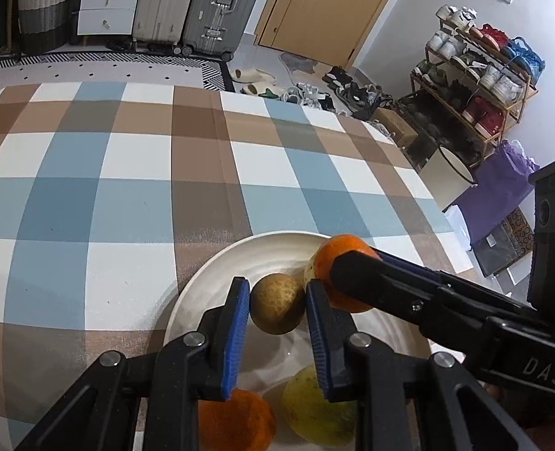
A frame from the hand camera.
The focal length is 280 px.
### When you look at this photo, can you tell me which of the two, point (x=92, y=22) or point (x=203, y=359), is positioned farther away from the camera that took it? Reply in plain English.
Point (x=92, y=22) is deeper.

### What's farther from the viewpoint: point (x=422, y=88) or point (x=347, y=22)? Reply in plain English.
Point (x=347, y=22), it's more distant.

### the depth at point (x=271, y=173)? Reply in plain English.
Around 11.2 inches.

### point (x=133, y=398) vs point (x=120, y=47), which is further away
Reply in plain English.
It's point (x=120, y=47).

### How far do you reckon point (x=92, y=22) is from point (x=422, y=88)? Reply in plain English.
Around 80.5 inches.

